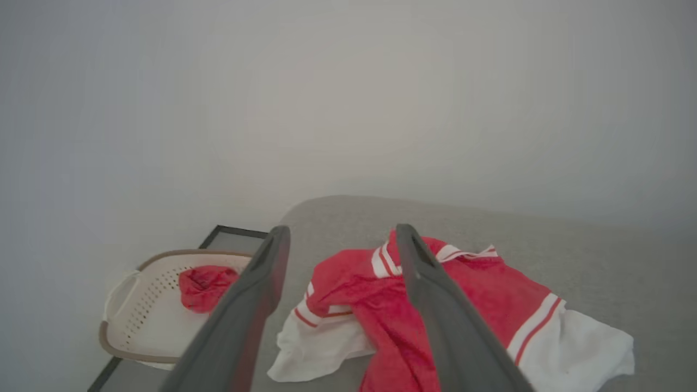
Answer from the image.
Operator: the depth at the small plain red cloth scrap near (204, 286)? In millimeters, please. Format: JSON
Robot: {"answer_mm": 616}
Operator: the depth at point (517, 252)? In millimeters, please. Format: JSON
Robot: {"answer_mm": 336}
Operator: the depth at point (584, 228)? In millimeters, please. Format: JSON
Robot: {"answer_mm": 368}
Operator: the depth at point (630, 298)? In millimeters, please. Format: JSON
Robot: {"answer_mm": 272}
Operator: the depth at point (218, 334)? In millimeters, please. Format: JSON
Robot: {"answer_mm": 62}
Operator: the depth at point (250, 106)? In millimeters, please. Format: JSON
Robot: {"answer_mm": 560}
